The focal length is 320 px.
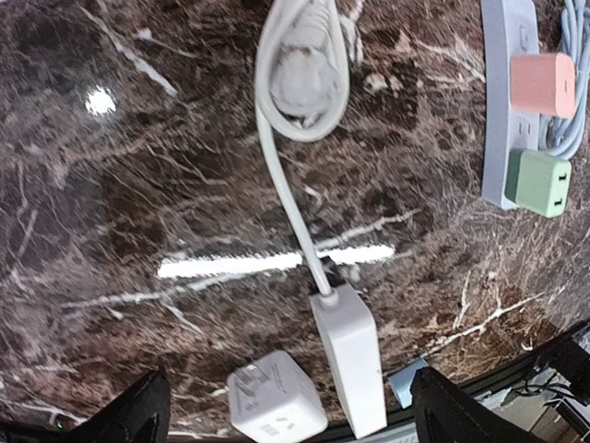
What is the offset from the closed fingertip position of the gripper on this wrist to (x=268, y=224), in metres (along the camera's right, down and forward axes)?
(-0.014, -0.052, 0.111)

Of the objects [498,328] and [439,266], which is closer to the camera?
[439,266]

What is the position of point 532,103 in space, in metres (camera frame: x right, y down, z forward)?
(0.167, -0.081, 0.160)

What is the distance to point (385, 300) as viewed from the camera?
0.814ft

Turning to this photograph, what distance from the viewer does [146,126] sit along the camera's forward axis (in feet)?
0.54

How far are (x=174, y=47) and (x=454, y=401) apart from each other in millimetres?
202

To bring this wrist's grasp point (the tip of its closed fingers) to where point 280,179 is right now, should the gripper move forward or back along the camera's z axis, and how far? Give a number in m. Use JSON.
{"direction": "forward", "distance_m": 0.089}

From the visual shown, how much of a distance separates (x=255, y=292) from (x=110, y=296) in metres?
0.11

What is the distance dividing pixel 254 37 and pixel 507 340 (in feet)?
1.45

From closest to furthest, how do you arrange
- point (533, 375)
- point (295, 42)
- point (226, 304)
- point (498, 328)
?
point (295, 42), point (226, 304), point (498, 328), point (533, 375)

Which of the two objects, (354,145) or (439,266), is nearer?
(354,145)

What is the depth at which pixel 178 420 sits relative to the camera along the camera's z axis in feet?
0.83

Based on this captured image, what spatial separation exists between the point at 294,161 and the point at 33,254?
0.20 m

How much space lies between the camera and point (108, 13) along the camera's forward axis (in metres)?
0.14

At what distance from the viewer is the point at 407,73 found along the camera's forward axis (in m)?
0.18

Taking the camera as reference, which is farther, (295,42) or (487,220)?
(487,220)

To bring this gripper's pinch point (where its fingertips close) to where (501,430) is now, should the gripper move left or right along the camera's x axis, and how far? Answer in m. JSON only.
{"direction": "right", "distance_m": 0.047}

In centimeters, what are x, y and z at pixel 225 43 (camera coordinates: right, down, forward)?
(-3.5, -10.2, 15.9)

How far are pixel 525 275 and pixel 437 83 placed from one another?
0.25 meters

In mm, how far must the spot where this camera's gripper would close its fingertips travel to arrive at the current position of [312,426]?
154

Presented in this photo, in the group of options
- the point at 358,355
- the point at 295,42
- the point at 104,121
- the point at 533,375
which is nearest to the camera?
the point at 295,42

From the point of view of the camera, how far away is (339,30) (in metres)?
0.14

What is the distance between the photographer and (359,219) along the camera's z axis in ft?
0.71

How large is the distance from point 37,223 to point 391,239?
0.25 metres

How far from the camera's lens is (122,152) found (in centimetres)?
16.8

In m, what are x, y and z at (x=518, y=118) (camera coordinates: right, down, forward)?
(0.173, -0.078, 0.184)

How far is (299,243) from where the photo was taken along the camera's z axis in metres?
0.21
